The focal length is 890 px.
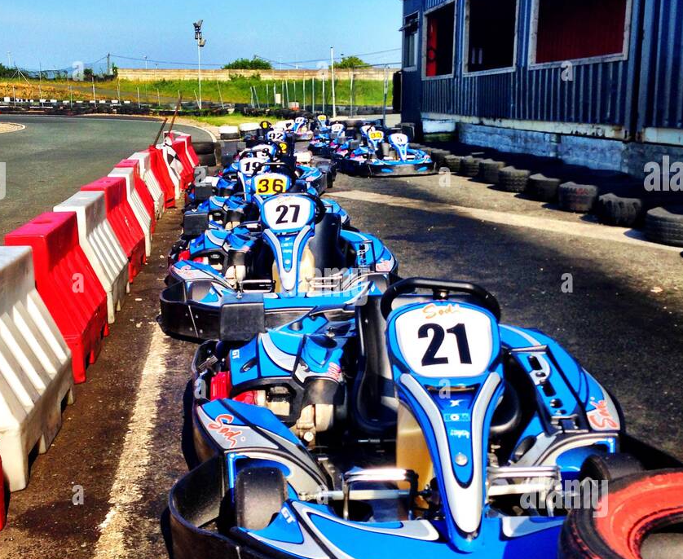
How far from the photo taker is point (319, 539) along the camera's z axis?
266 centimetres

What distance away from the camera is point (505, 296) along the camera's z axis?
24.7 ft

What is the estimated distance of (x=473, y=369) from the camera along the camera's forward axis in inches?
125

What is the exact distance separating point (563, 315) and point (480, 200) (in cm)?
797

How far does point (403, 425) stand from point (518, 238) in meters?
7.68

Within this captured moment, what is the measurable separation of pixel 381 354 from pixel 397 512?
0.72 metres

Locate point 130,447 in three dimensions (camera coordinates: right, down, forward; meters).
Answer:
(-1.02, 0.81, 4.26)

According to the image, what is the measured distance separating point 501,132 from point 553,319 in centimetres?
1521

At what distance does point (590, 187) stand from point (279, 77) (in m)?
63.4

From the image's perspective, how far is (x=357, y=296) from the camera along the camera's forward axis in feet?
19.8

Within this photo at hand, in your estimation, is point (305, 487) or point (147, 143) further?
point (147, 143)

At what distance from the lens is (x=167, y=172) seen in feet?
45.6

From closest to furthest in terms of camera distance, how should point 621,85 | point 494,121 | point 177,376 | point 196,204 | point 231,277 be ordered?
point 177,376, point 231,277, point 196,204, point 621,85, point 494,121

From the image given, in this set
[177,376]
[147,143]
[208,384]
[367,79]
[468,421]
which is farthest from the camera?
[367,79]

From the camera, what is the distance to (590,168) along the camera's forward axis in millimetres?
15865

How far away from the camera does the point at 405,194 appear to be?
15.7 metres

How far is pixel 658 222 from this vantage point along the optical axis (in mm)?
10035

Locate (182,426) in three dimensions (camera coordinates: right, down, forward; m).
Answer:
(-0.81, 0.75, 4.53)

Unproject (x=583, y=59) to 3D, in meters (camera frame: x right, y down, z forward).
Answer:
(4.33, -3.93, 16.28)

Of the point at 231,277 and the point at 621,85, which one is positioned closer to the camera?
the point at 231,277

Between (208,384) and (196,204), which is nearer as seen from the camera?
(208,384)

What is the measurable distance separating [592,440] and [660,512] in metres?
0.89

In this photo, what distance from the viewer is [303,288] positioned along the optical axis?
21.2ft
